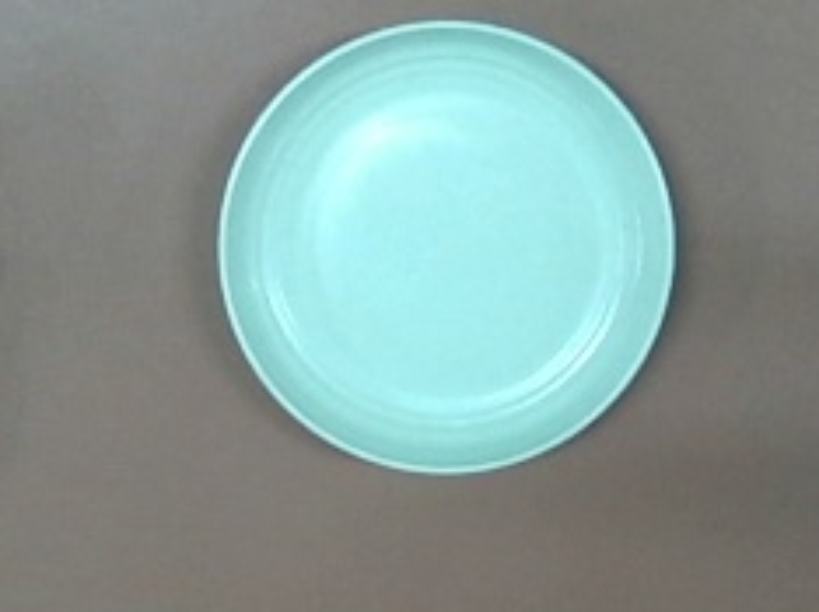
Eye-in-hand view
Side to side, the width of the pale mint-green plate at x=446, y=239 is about 19.7 centimetres.
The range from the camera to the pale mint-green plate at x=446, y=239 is 60.6 centimetres.
